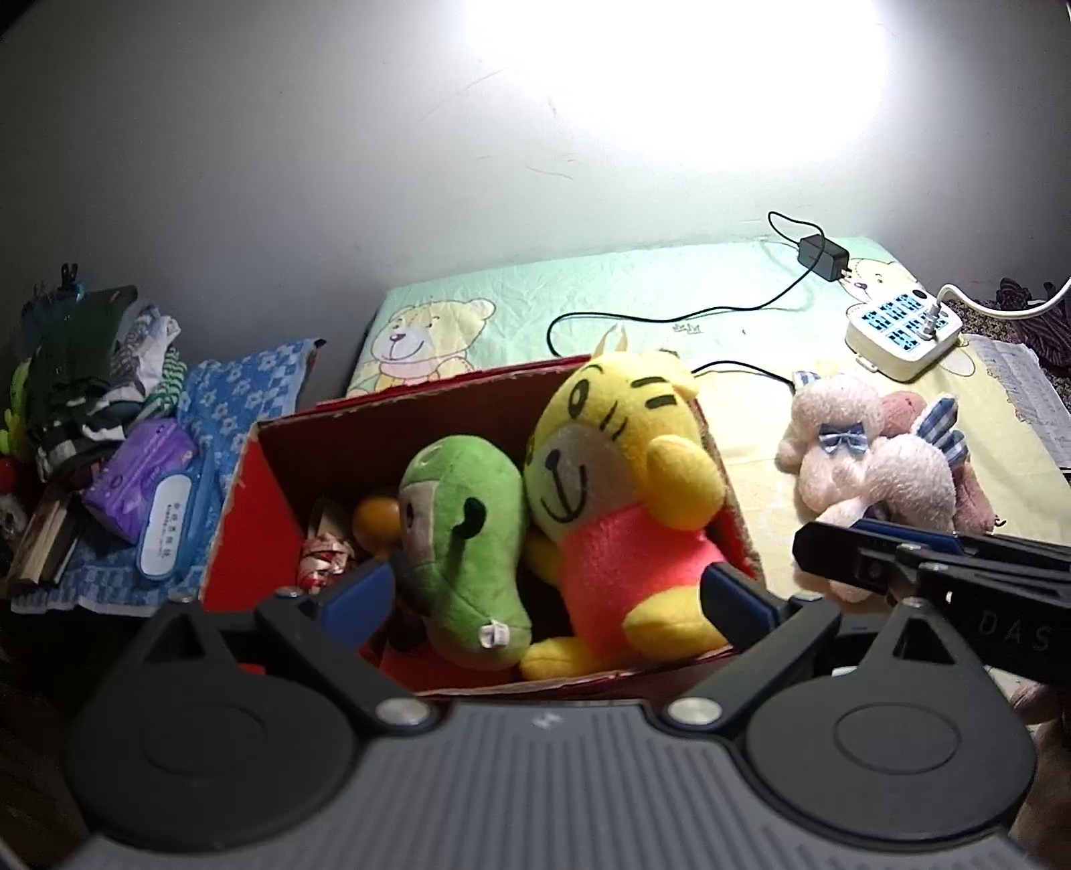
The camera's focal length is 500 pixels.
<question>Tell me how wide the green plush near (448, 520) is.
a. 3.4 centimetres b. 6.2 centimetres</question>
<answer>b</answer>
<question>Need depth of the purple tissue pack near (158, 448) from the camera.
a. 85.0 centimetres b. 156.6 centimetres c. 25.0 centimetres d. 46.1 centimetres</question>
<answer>d</answer>
